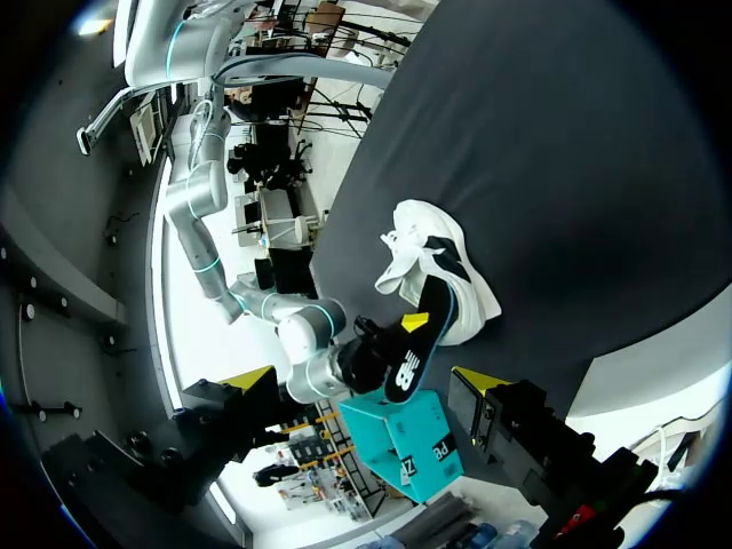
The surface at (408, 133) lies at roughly 0.4 m from the camera.
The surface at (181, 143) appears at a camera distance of 3.3 m.
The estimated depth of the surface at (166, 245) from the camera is 2.9 m.
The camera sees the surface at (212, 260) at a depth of 0.6 m.
